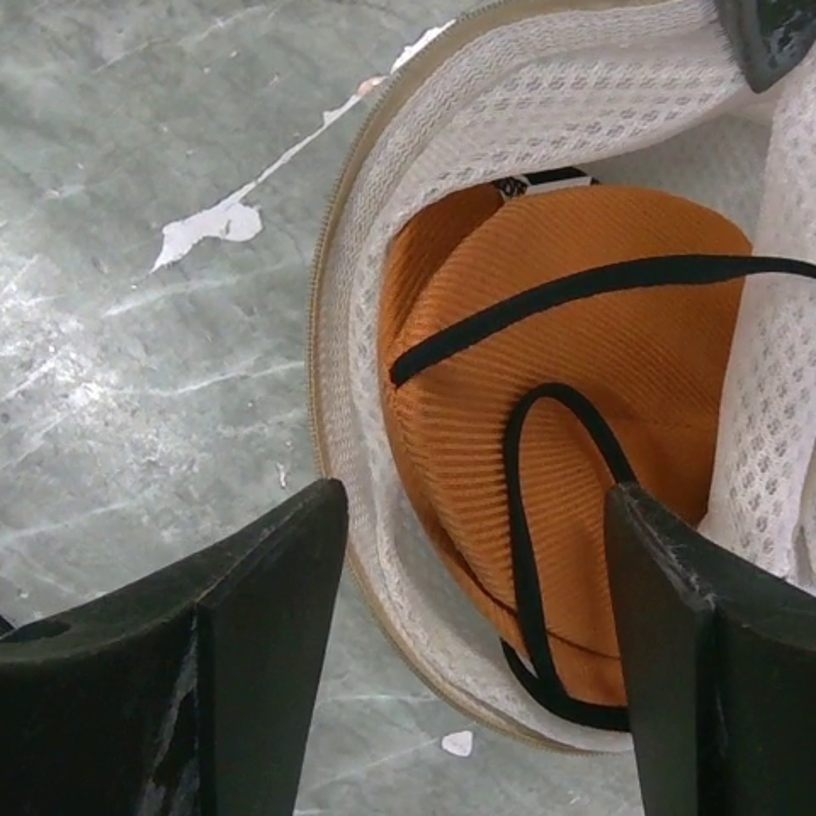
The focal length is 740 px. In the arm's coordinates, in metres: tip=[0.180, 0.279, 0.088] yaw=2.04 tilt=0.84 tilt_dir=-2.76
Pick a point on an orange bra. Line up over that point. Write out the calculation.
Orange bra: pixel (568, 391)
Where the gripper would land: (474, 497)
Gap right in the image ~ 0.021 m
Gap up in the image ~ 0.021 m
Image right, in the arm's axes = (cos(yaw), sin(yaw)) = (cos(2.04), sin(2.04)) = (-0.452, 0.892)
Image up, in the arm's axes = (-sin(yaw), cos(yaw)) = (-0.892, -0.452)
Move = gap right * image right + gap up * image up = 0.021 * (-0.452, 0.892) + 0.021 * (-0.892, -0.452) = (-0.028, 0.009) m
Target = tip + move = (0.180, 0.279) + (-0.028, 0.009) = (0.152, 0.288) m
Distance to move = sqrt((-0.028)**2 + 0.009**2) = 0.029 m
Lined up before the move (within 0.02 m)? 0.029 >= 0.02, so no
